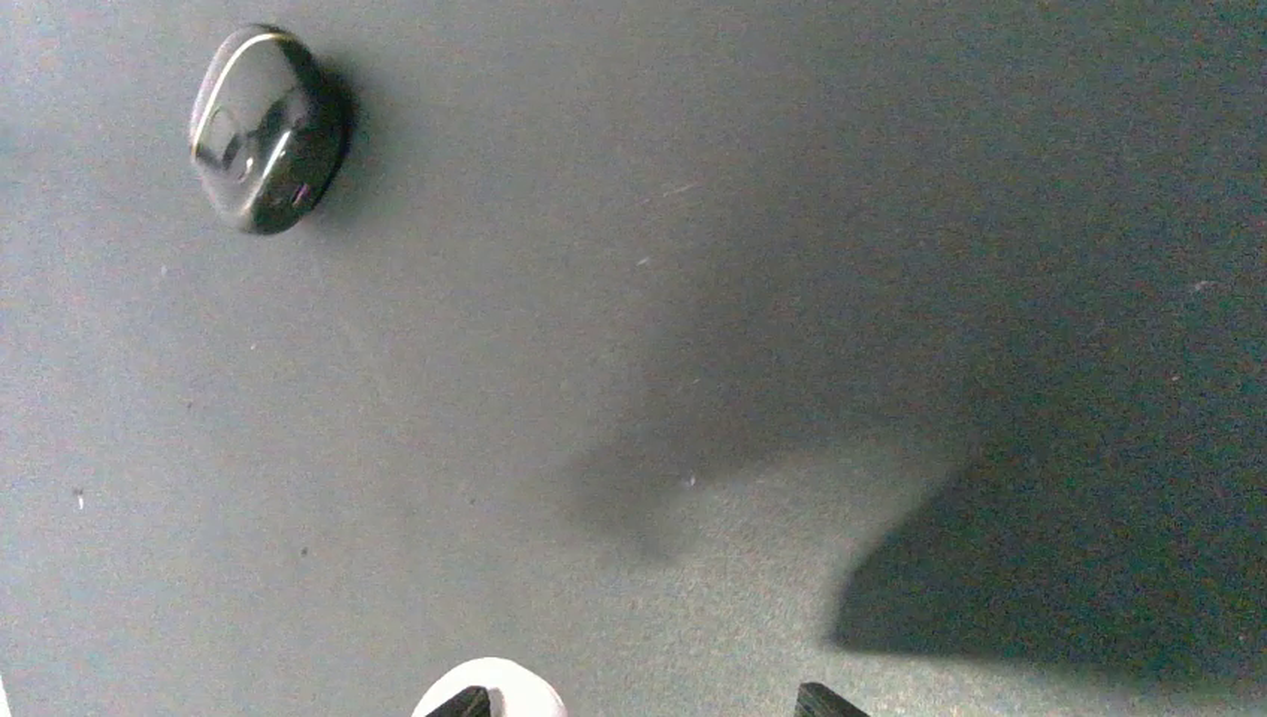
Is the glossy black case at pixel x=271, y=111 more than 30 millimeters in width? Yes
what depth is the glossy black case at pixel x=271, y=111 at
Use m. Around 0.17 meters
